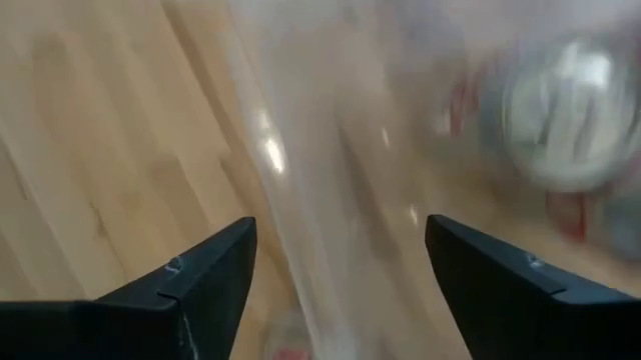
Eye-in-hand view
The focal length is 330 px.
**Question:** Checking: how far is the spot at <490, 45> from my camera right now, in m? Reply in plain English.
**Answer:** The z-distance from the camera to the spot at <490, 45> is 0.233 m.

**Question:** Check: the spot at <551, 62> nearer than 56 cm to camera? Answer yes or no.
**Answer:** yes

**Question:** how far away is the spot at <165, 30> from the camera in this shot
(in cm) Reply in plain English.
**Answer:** Seen from the camera, the spot at <165, 30> lies at a depth of 25.2 cm.

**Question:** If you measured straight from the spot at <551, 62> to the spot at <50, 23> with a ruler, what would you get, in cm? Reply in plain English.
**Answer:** Taking depth into account, the spot at <551, 62> and the spot at <50, 23> are 38.5 cm apart.

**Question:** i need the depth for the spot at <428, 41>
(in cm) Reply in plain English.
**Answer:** The z-distance from the camera to the spot at <428, 41> is 23.6 cm.

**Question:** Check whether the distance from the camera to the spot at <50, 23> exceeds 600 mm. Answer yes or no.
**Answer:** no

